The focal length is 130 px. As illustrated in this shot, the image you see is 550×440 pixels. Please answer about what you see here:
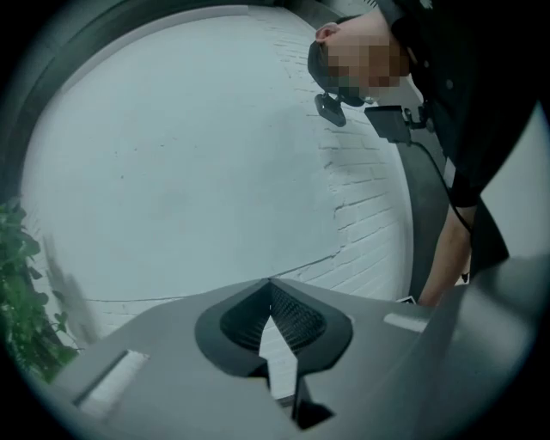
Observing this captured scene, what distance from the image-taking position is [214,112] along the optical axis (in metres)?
0.284

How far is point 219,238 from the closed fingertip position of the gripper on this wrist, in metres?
0.235

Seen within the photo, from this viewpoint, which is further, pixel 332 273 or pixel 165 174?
pixel 332 273

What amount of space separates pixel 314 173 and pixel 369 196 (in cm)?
23.2

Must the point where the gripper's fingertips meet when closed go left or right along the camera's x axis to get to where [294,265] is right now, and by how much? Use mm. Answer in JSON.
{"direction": "right", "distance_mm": 44}

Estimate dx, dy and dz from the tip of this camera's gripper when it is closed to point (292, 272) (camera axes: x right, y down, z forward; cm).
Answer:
(4.0, 9.3, 22.1)

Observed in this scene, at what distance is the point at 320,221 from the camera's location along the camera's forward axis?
351mm

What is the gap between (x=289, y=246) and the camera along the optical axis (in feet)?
1.092

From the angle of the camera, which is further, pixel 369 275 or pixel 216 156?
pixel 369 275

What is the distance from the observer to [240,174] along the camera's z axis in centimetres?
30.5

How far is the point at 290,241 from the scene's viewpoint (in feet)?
1.093

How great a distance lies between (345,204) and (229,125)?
0.404m

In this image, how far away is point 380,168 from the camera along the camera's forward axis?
0.410 metres

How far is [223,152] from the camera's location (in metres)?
0.295

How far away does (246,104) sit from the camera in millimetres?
302

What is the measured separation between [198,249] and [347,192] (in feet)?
1.481

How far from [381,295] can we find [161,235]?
2.623ft

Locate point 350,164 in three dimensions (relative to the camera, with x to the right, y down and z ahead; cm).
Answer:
(24.8, -17.8, 37.5)

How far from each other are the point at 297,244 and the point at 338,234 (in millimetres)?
132

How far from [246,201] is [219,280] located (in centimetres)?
21.3

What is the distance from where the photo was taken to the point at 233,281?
0.304 m

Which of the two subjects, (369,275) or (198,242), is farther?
(369,275)

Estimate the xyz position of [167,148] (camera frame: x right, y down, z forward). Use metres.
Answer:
(-0.286, -0.186, 0.260)

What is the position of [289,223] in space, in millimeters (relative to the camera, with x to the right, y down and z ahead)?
(37, 12, 332)

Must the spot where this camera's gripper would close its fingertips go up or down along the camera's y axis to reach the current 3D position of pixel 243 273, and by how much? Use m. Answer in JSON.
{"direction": "down", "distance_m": 0.087}
